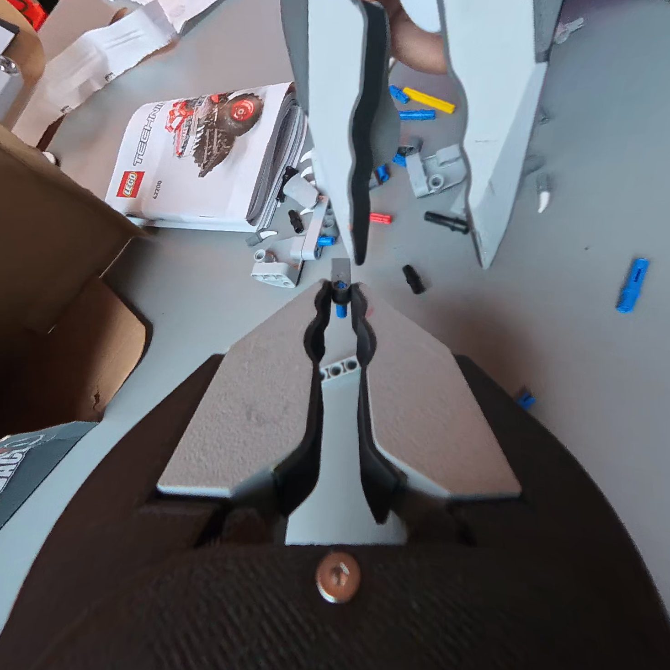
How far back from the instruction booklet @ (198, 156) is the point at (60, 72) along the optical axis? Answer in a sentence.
The point at (60, 72) is farther from the camera than the instruction booklet @ (198, 156) by 0.110 m.
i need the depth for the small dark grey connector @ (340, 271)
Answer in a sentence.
Seen from the camera, the small dark grey connector @ (340, 271) lies at a depth of 0.144 m.
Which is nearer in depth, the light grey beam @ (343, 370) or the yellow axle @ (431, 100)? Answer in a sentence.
Between the yellow axle @ (431, 100) and the light grey beam @ (343, 370), the nearer to the camera turns out to be the light grey beam.
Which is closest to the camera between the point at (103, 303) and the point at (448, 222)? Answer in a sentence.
For the point at (103, 303) versus the point at (448, 222), closer to the camera is the point at (448, 222).
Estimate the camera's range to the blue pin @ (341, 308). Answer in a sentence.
The range from the camera to the blue pin @ (341, 308) is 0.149 m.
